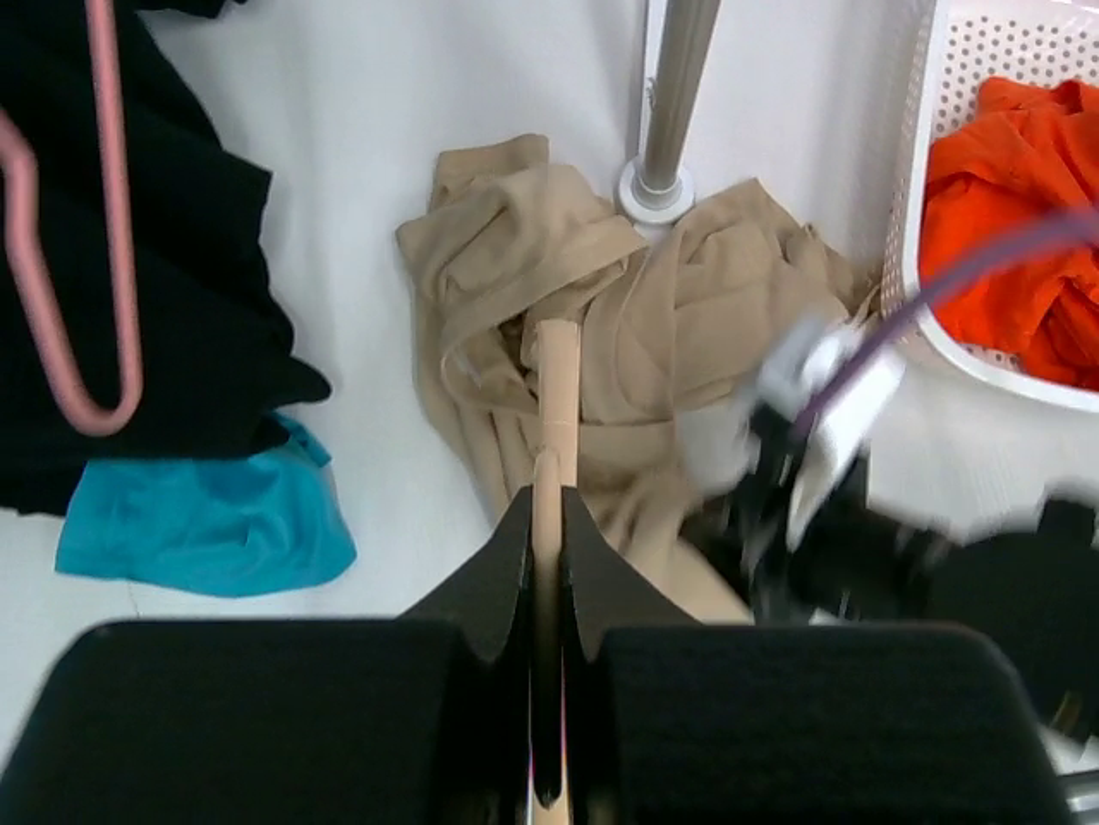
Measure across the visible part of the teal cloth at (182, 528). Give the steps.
Physical size ≈ 19.4 cm
Endpoints: (56, 562), (333, 489)
Apparent size = √((333 − 56)² + (562 − 489)²) = 286 px
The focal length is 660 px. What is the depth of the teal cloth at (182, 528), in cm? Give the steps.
Depth = focal length × physical size / apparent size = 660 × 19.4 / 286 = 44.8 cm
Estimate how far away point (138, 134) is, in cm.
33.9
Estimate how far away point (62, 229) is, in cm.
26.7
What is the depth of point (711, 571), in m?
0.35
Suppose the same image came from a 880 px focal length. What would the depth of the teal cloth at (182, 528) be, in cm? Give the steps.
Depth = focal length × physical size / apparent size = 880 × 19.4 / 286 = 59.7 cm
